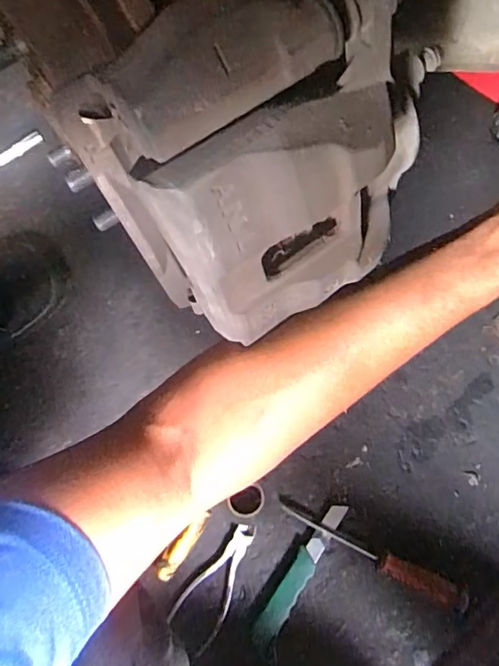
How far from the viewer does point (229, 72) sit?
0.194 meters

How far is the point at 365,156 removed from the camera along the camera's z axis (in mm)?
221

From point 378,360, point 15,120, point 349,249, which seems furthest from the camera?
point 15,120

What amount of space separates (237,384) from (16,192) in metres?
0.585

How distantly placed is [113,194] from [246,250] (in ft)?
0.240

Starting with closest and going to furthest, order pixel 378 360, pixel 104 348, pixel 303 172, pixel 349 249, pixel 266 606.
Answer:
pixel 303 172 → pixel 349 249 → pixel 378 360 → pixel 266 606 → pixel 104 348

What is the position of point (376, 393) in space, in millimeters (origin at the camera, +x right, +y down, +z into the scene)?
(165, 77, 660)

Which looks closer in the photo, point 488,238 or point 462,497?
point 488,238

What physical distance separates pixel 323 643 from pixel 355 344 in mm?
452

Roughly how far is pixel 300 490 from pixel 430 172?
0.498 metres

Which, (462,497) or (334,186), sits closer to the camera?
(334,186)

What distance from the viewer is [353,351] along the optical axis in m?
0.303

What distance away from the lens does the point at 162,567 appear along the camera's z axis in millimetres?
610

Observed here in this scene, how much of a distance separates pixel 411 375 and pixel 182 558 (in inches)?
13.88

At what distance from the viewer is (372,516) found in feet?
2.033

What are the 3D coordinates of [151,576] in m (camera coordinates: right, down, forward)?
(-0.108, 0.276, 0.613)

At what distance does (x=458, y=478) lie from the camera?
628mm

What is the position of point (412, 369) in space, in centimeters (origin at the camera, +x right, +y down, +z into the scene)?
(21.3, 4.5, 66.1)

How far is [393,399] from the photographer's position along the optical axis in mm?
653

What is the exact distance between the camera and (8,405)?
0.692 m

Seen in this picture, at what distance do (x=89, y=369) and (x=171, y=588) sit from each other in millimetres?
285

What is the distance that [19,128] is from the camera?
782 mm
